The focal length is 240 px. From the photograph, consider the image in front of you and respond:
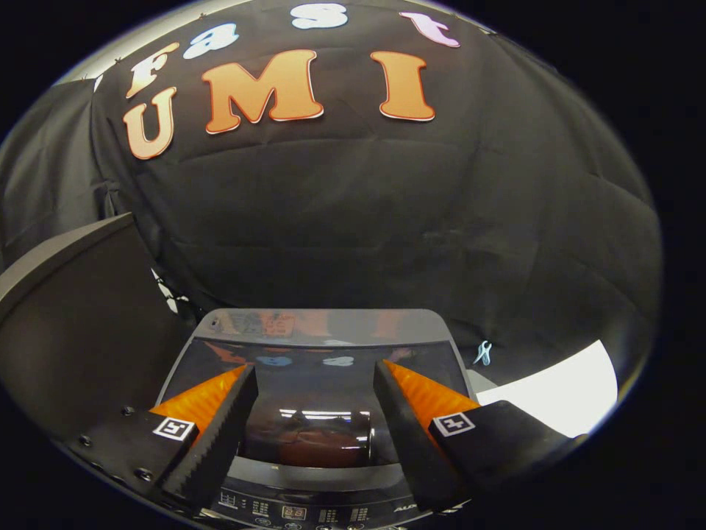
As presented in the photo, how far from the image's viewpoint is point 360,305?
90.9 centimetres

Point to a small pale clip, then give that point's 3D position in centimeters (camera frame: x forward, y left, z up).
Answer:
(483, 353), at (94.0, -65.3, -47.5)

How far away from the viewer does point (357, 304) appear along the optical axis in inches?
35.65

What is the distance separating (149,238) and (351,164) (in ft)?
3.208

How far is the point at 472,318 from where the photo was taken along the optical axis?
3.002ft

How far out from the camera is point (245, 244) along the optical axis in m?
0.777

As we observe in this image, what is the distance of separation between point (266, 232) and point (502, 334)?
113.9cm

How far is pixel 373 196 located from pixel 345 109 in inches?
12.20

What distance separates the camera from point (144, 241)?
2.575 feet

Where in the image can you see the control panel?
(295,513)

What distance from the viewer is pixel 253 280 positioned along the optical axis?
0.886 m

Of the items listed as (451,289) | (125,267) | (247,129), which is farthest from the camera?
(451,289)

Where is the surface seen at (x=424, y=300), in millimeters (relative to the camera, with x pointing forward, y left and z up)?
(884, -282, -155)

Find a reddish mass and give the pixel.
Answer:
(319,445)

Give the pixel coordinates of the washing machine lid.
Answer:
[316,353]

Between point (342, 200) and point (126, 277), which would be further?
point (342, 200)

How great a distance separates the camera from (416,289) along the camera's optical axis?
855 millimetres

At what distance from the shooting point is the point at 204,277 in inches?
36.44

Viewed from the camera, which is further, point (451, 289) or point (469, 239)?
point (451, 289)

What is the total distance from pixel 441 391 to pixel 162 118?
3.393ft

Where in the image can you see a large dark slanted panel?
(73, 324)

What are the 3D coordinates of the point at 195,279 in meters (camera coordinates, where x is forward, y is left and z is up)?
(0.963, 0.752, -0.078)
